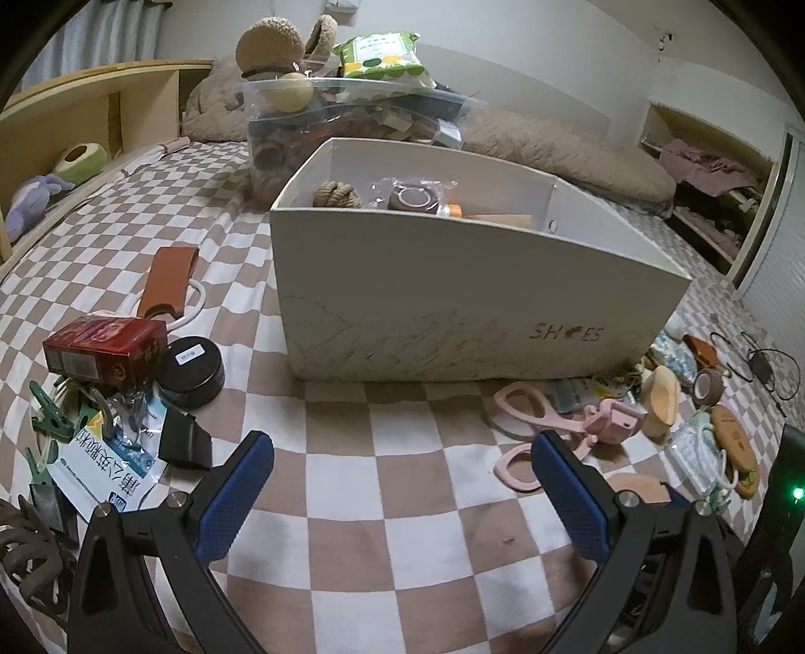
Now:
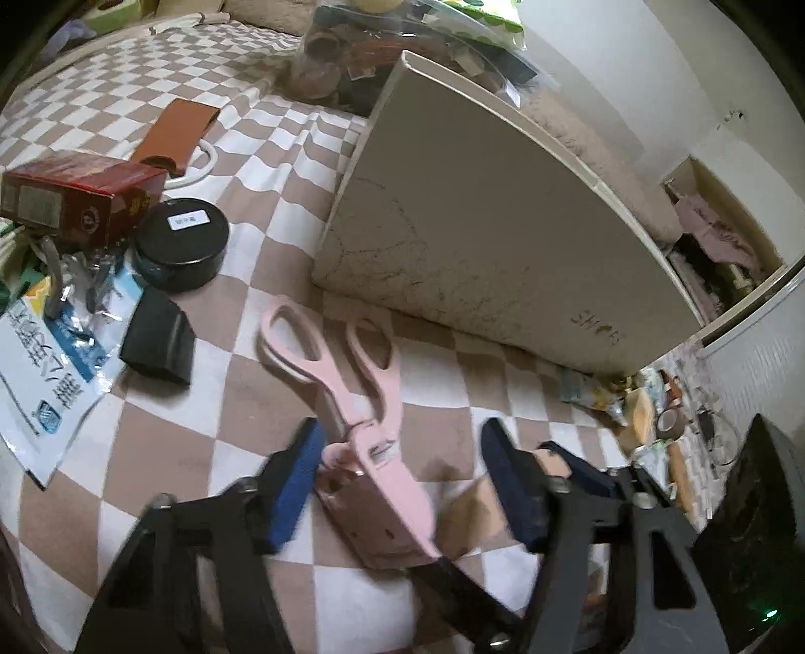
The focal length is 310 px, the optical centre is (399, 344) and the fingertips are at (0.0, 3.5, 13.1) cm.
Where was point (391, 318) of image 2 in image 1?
[365, 389]
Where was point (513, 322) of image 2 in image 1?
[474, 359]
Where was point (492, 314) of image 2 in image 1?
[450, 360]
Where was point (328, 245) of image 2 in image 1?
[290, 349]
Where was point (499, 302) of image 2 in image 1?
[450, 347]
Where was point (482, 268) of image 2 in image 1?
[415, 327]
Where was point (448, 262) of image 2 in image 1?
[383, 333]
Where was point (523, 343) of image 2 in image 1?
[498, 373]
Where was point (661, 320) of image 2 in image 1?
[639, 297]
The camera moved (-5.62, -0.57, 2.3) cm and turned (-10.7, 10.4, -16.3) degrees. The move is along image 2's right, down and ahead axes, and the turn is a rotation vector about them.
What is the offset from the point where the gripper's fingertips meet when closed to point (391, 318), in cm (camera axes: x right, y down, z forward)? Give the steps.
Same point in image 1: (365, 389)
Lens distortion: small
Without the rotation = (365, 389) rotated by (10.7, -10.4, 16.3) degrees = (304, 312)
Disparity in x = 304 - 391 = -87 px
Pixels from centre = 304 - 399 = -95 px
Depth = (focal length × move right - pixels from centre × move ahead) / disparity = (310 × (-5.62) - (-95) × 2.3) / (-87) = (-1742.2 - (-218.5)) / (-87) = -1523.7 / (-87) = 17.5 cm
Right of the camera = (x - centre x) × depth / focal length = (391 - 399) × 17.5 / 310 = -0.5 cm
Down from the camera = (y - centre y) × depth / focal length = (318 - 344) × 17.5 / 310 = -1.5 cm
Offset = (right, down, depth) - fingertips = (-0.5, -1.5, 17.5) - (0.0, 3.5, 13.1) = (-0.5, -5.0, 4.4) cm
Would the fingertips close on that exact spot? no
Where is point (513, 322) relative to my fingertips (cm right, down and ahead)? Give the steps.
Same point in image 1: (474, 359)
Lens distortion: small
Without the rotation = (474, 359) rotated by (10.7, -10.4, 16.3) degrees = (418, 314)
Disparity in x = 418 - 513 = -95 px
Pixels from centre = 418 - 399 = 19 px
Depth = (focal length × move right - pixels from centre × move ahead) / disparity = (310 × (-5.62) - 19 × 2.3) / (-95) = (-1742.2 - 43.7) / (-95) = -1785.9 / (-95) = 18.8 cm
Right of the camera ≈ 7.2 cm
Down from the camera ≈ -1.4 cm
Offset = (right, down, depth) - fingertips = (7.2, -1.4, 18.8) - (0.0, 3.5, 13.1) = (7.2, -4.9, 5.7) cm
Would the fingertips close on that exact spot? no
